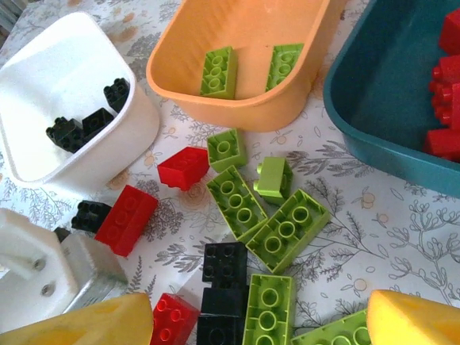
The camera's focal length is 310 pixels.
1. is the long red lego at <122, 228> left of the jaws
yes
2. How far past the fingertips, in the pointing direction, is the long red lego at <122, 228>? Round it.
Close to 19 centimeters.
